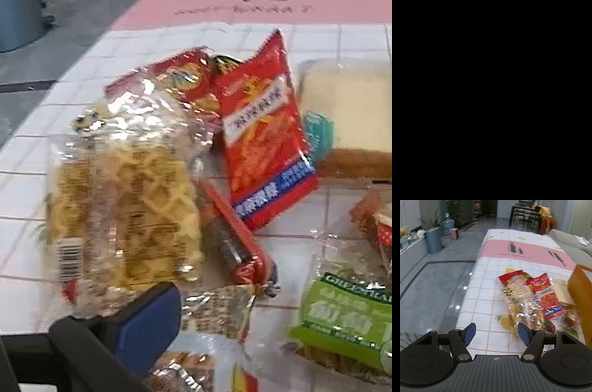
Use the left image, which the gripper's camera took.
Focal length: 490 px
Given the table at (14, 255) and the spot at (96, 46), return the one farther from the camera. the spot at (96, 46)
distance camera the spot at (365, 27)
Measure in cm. approx. 46.5 centimeters
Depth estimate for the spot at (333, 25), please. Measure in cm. approx. 47.9 centimeters
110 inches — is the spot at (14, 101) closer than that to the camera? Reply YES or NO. YES
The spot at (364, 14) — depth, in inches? approx. 19.4 inches
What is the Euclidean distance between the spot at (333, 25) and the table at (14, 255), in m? approx. 0.377 meters
